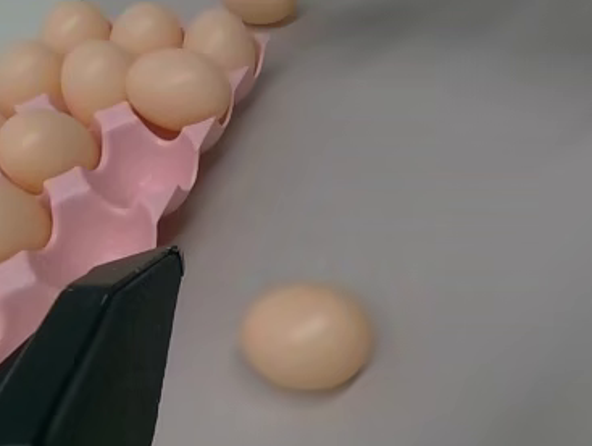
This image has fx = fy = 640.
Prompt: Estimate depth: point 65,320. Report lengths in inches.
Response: It's 2.8 in away.

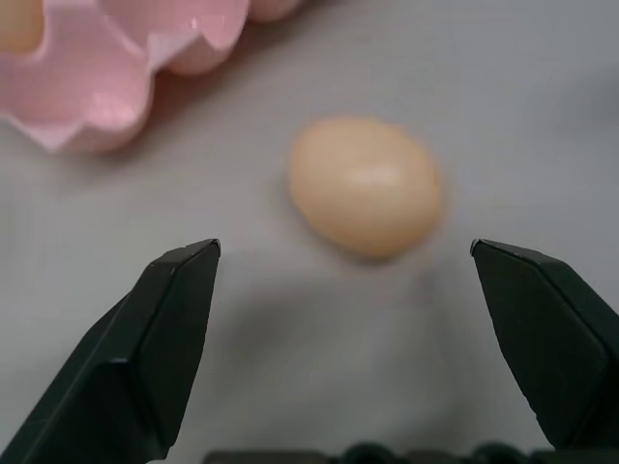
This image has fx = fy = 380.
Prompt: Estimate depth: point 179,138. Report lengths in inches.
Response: It's 5.4 in away.

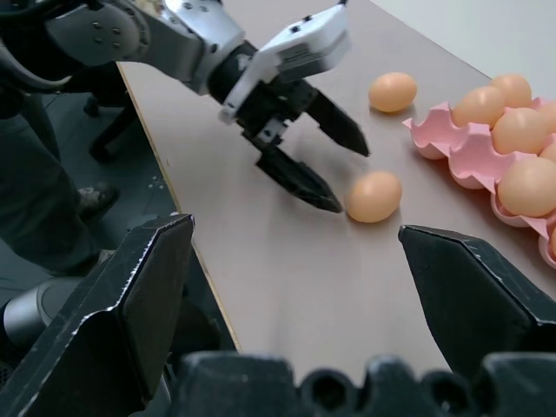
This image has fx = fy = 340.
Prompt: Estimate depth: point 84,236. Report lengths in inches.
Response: It's 40.4 in away.

